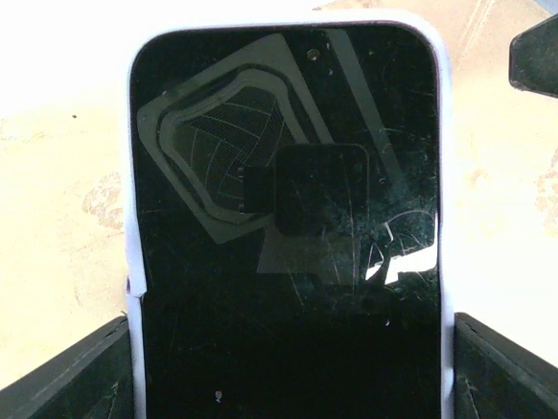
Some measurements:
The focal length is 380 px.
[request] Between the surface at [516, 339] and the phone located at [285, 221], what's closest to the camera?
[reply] the phone located at [285, 221]
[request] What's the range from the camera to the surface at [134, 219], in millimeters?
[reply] 86 millimeters
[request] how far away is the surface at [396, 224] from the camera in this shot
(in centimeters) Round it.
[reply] 8 centimeters
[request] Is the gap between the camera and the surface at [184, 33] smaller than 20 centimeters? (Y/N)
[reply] Y
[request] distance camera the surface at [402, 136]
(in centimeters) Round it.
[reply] 8 centimeters
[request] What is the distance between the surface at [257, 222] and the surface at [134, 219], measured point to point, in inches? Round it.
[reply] 1 inch
